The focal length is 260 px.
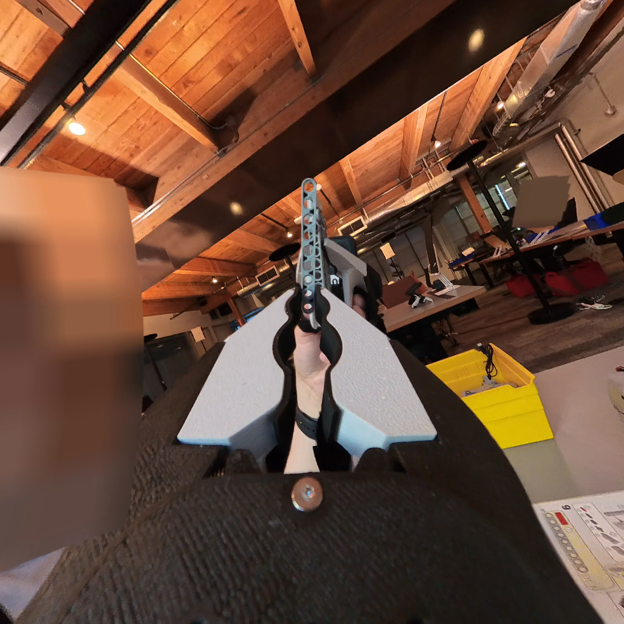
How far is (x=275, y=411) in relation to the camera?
0.231 ft

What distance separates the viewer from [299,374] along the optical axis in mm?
292

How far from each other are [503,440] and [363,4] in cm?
365.4

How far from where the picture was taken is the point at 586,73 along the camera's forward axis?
4.368 metres

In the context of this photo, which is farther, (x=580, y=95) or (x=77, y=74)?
(x=580, y=95)

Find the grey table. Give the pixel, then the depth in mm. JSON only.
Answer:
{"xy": [580, 422], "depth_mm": 399}

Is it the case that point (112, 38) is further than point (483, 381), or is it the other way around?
point (112, 38)

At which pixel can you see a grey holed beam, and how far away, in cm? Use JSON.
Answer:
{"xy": [309, 236], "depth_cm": 14.9}

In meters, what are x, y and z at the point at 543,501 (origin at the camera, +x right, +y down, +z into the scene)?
(0.278, 0.227, 0.314)

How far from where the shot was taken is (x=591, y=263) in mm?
2889

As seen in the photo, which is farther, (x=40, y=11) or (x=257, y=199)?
(x=257, y=199)

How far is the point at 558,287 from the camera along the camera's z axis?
3060 mm

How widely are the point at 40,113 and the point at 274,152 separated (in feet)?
5.965

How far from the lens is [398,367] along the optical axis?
0.276 ft

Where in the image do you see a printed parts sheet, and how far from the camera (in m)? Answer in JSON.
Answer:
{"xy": [587, 540], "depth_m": 0.258}

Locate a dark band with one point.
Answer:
[307, 425]

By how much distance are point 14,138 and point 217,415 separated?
2.925 meters

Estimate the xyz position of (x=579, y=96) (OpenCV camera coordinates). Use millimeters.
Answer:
(4996, -4024, 4893)

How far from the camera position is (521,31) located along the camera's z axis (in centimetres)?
213.5

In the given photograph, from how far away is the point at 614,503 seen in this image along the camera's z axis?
10.98 inches

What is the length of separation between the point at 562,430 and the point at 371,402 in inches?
20.29
